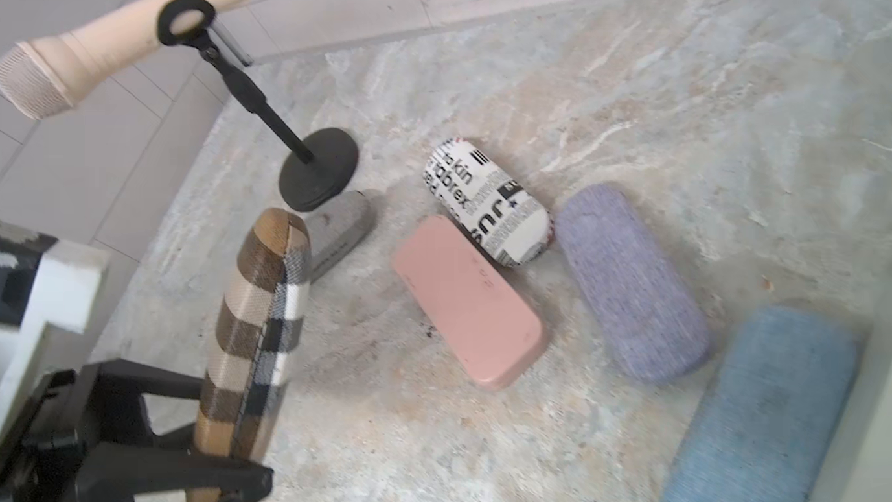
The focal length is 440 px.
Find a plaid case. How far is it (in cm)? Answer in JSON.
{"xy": [260, 334], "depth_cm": 21.3}
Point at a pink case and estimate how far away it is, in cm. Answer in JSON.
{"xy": [468, 301], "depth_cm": 37.3}
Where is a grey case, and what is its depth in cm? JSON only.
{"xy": [341, 234], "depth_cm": 47.4}
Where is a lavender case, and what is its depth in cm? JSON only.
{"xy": [630, 279], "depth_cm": 31.9}
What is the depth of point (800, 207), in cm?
32.3
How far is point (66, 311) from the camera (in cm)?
18.9
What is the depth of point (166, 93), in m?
0.74
